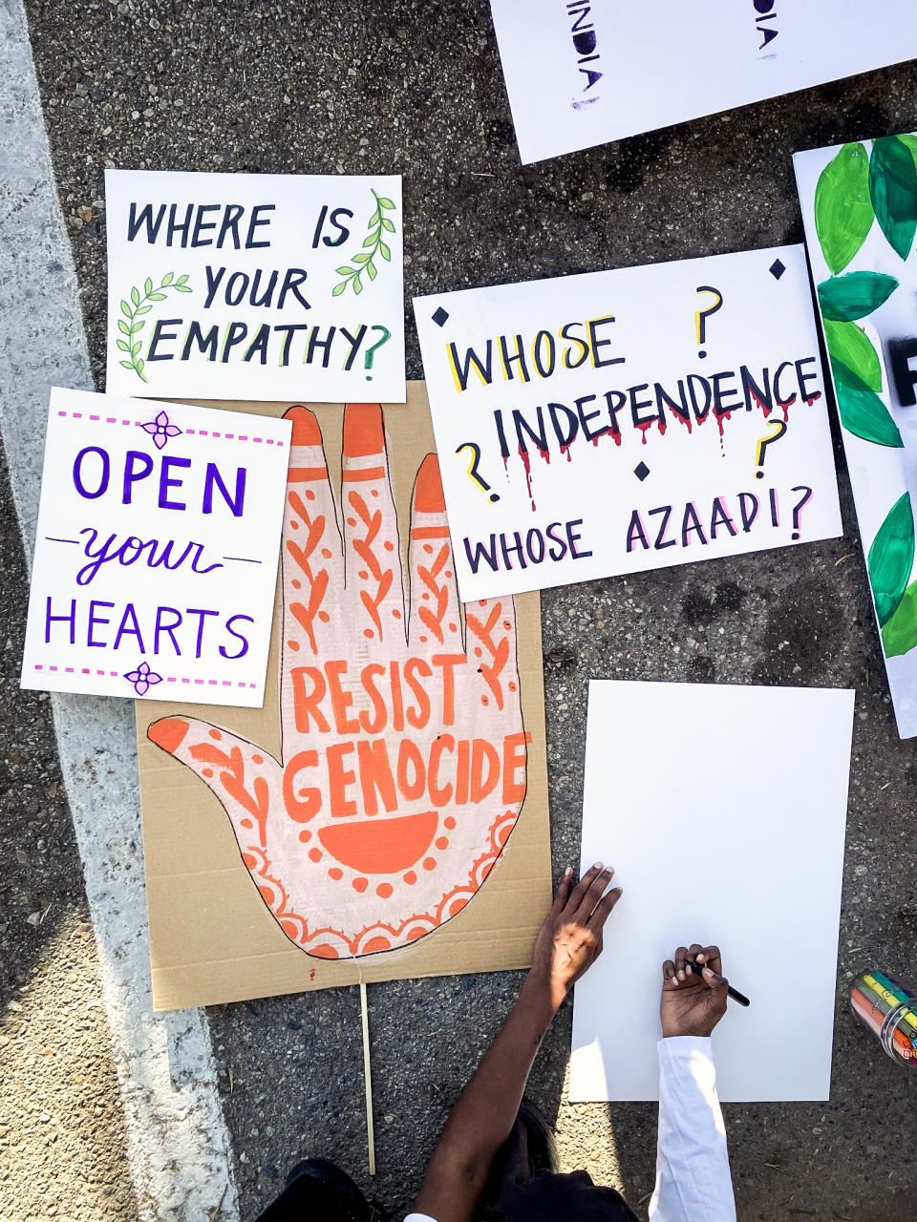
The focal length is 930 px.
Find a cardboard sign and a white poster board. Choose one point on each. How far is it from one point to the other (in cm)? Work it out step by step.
Cardboard sign: at (357, 750), depth ≈ 120.3 cm
White poster board: at (628, 418), depth ≈ 120.7 cm
Difference in the image plane ≈ 55.8 cm
Depth difference = 120.7 - 120.3 = 0.4 cm
Distance = √(difference in the image plane² + depth difference²) = √(55.8² + 0.4²) = 55.8 cm
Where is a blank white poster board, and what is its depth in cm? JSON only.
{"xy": [716, 877], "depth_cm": 125.2}
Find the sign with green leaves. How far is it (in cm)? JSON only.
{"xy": [254, 284], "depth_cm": 115.6}
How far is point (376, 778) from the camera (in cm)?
120.6
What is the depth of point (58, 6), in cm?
114.1
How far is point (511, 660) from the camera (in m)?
1.22
